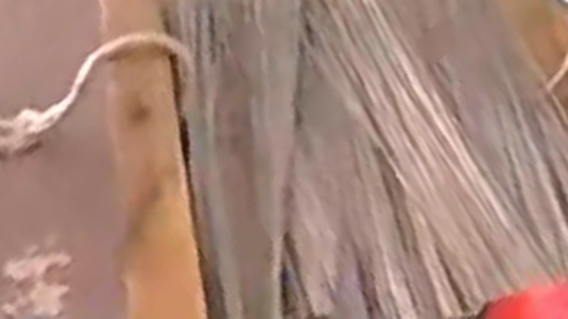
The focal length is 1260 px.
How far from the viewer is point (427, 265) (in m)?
0.589

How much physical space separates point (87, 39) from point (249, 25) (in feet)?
0.310

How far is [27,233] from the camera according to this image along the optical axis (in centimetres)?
62.4

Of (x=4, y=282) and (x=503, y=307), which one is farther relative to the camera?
(x=4, y=282)

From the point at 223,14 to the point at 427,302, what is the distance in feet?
0.647

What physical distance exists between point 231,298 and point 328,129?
0.110 m

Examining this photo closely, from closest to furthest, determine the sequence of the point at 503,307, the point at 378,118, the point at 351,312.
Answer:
1. the point at 503,307
2. the point at 351,312
3. the point at 378,118

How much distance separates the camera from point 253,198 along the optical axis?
0.604m

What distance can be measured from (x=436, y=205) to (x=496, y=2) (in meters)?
0.142

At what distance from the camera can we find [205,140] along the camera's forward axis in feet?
2.049

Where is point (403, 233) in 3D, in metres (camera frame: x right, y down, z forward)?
(0.057, 0.035, 0.598)

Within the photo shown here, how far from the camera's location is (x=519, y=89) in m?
0.653

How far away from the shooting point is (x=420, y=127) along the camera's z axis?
0.630 metres

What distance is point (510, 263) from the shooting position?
0.584 m

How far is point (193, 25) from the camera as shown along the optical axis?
2.182ft

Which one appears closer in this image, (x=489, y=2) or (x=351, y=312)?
(x=351, y=312)

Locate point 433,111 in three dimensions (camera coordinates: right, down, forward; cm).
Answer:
(7.5, -2.4, 63.4)

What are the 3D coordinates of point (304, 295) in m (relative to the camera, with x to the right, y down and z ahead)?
(0.009, 0.062, 0.576)

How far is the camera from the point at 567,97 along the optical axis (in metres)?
0.650

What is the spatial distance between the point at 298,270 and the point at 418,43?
15.0 cm

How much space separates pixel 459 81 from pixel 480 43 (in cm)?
3.0

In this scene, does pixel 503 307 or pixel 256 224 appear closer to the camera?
pixel 503 307

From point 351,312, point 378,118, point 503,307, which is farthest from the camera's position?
point 378,118
